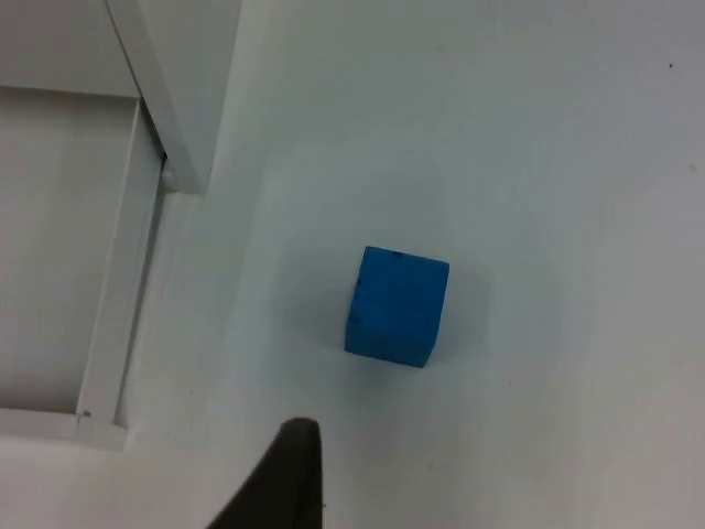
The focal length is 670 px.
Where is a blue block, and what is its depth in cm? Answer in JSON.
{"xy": [397, 305], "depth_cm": 37.1}
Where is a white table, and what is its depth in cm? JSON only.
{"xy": [552, 164], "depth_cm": 47.9}
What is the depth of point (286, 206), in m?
0.46
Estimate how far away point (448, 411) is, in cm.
39.9
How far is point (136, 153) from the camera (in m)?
0.39
